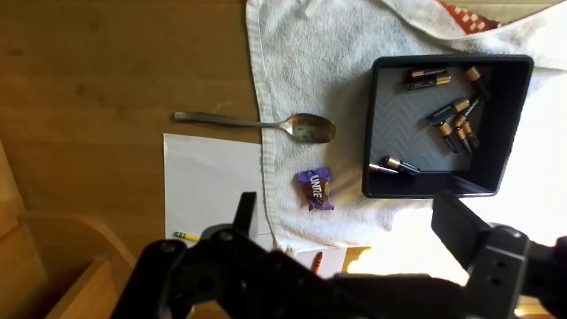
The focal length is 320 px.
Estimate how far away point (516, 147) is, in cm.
42.3
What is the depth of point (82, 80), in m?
0.41
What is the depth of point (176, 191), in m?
0.47
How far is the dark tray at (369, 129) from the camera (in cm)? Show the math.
Actual span ≈ 16.7 cm
Edge pixels: (365, 125), (517, 127)
Apparent span = √((517 - 365)² + (127 - 125)²) = 152 px
Depth = focal length · actual span / apparent span = 320 · 16.7 / 152 = 35.2 cm
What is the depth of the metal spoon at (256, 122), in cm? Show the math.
Actual span ≈ 20.9 cm
Edge pixels: (174, 113), (336, 131)
Apparent span = √((336 - 174)² + (131 - 113)²) = 163 px
Depth = focal length · actual span / apparent span = 320 · 20.9 / 163 = 41.0 cm
